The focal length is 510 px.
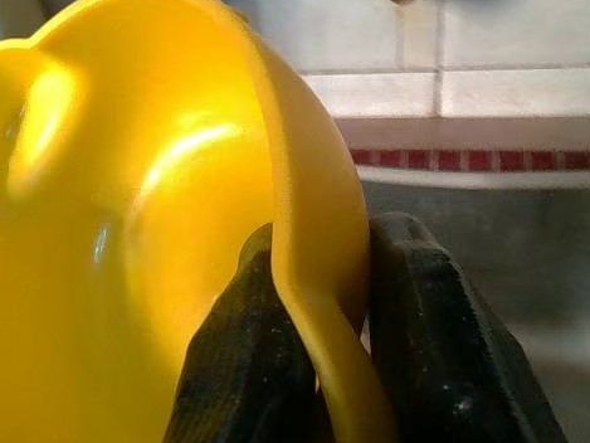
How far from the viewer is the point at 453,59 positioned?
37.7cm

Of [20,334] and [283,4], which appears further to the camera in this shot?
[283,4]

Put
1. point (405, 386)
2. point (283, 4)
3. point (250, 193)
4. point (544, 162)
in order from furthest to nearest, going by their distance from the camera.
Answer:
1. point (283, 4)
2. point (544, 162)
3. point (250, 193)
4. point (405, 386)

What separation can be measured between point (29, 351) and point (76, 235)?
3.6cm

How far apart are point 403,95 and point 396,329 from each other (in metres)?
0.360

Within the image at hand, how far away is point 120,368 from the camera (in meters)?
0.153

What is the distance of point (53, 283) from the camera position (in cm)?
15.6

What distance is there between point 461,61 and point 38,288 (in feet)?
1.094

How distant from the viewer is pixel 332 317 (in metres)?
0.062

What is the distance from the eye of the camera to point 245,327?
6.2cm

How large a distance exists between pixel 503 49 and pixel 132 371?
0.340 m

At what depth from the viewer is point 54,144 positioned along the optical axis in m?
0.149

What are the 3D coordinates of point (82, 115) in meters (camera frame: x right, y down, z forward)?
(-0.062, -0.031, 0.145)

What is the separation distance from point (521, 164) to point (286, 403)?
1.026 feet

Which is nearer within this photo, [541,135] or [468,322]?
[468,322]

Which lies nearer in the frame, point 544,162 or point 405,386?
point 405,386

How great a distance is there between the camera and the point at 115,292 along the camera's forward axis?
159 mm

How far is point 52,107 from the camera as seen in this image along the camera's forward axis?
5.71 inches

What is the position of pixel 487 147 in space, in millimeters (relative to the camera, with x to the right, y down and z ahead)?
(132, -51, 346)

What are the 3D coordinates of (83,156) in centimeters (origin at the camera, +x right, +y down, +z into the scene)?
(-6.5, -2.0, 15.2)

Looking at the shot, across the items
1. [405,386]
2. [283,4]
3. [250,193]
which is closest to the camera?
[405,386]

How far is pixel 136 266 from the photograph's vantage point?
0.521 feet

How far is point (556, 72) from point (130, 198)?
33.6cm
